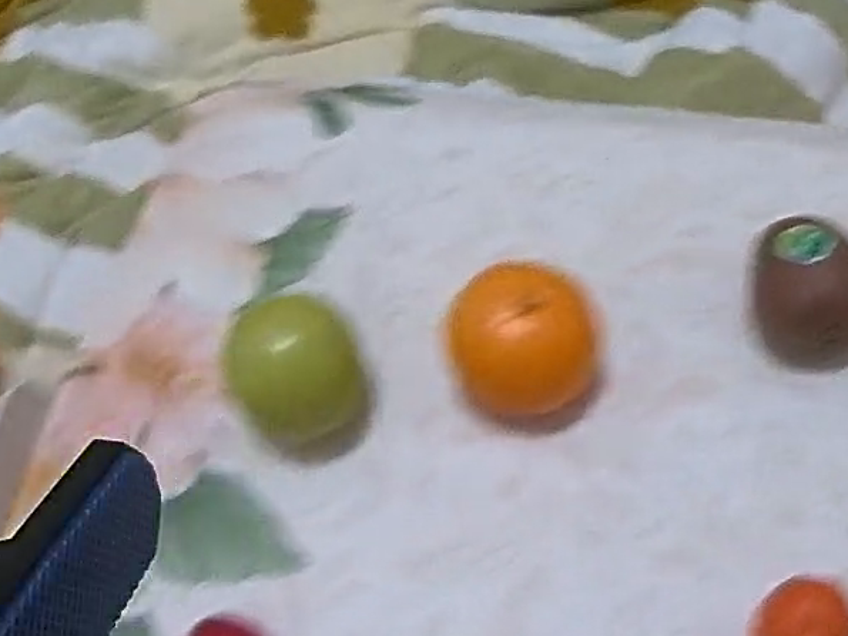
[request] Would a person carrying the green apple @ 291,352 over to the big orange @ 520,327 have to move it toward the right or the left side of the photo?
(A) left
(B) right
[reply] (B)
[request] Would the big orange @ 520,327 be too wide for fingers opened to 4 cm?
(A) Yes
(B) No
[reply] (A)
